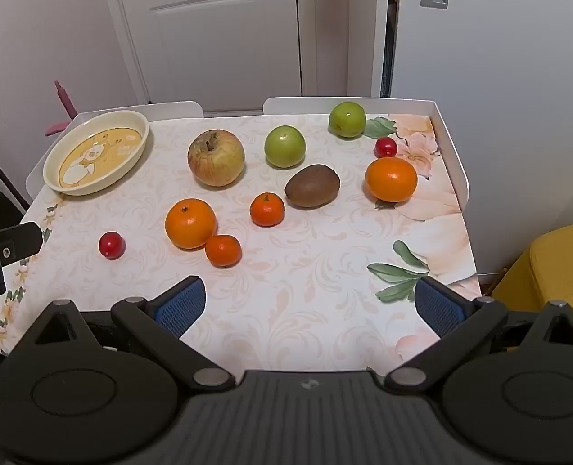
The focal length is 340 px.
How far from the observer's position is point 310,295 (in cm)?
33.4

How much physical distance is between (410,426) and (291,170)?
1.360 feet

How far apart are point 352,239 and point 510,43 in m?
0.40

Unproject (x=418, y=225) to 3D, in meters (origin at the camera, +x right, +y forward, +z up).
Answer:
(0.154, 0.370, 0.007)

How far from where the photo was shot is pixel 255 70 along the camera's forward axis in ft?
4.21

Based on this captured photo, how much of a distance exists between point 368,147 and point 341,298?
0.24 m

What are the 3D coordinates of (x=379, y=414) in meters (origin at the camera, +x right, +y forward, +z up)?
(0.015, 0.049, -0.031)

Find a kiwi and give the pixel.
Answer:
(313, 185)

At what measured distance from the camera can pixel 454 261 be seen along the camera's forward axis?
33.4 centimetres

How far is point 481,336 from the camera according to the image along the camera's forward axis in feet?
0.22

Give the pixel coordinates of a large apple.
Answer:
[216, 158]

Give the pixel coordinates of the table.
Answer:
[304, 306]

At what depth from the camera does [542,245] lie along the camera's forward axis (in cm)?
69.5

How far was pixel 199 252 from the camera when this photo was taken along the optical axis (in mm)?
378

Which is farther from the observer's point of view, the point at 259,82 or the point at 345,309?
the point at 259,82

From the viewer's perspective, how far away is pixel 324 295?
13.10 inches

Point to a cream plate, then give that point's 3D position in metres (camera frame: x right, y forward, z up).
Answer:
(142,126), at (-0.244, 0.503, 0.172)

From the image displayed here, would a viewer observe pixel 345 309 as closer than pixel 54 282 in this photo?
Yes

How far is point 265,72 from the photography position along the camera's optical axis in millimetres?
1286

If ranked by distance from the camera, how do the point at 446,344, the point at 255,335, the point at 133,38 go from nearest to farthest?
1. the point at 446,344
2. the point at 255,335
3. the point at 133,38

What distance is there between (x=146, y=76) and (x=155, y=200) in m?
1.23
